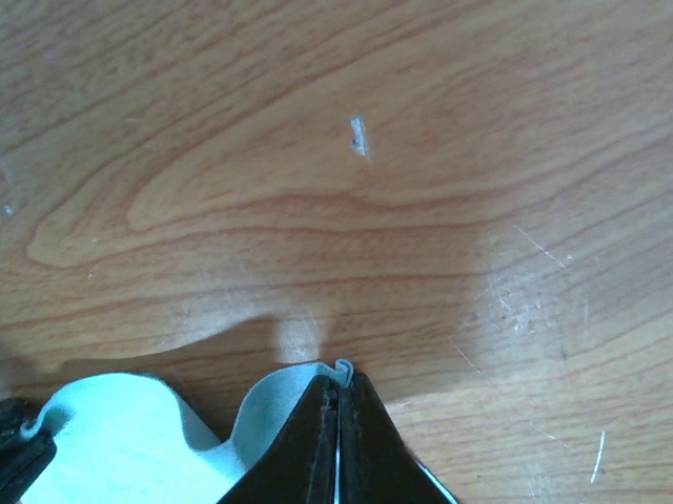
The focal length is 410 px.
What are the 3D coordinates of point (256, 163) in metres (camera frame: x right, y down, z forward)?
(-0.015, -0.016, 0.078)

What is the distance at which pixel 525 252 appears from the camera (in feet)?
0.26

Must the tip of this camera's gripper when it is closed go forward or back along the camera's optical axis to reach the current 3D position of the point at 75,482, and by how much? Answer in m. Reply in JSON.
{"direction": "forward", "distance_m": 0.020}

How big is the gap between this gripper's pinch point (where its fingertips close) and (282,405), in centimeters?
1.5

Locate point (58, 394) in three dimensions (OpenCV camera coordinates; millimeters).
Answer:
(-69, 36, 101)

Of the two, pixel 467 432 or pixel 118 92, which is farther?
pixel 467 432

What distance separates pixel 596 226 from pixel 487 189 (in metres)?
0.02

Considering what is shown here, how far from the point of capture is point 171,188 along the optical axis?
81 millimetres

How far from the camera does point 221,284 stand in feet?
0.29

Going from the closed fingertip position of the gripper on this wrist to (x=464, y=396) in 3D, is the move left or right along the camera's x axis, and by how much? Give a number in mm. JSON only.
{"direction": "right", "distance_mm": 28}

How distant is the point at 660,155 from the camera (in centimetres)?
7.1

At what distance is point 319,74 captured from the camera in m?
0.07

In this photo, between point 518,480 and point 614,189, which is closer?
point 614,189

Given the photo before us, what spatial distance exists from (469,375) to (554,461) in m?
0.03

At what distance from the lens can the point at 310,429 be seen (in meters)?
0.07

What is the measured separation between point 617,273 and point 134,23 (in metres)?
0.10

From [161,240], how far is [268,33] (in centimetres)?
4.6

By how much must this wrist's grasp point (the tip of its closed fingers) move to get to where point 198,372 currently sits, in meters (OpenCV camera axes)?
(-0.034, -0.003, 0.002)

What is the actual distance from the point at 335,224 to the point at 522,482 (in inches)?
3.19

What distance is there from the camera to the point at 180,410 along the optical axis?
0.10m

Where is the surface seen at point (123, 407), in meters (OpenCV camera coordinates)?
(-0.054, 0.040, 0.103)

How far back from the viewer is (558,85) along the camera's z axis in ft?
0.23

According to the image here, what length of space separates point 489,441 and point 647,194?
0.06 metres

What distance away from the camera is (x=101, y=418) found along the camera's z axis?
0.10 meters

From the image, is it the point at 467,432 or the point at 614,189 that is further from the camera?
the point at 467,432
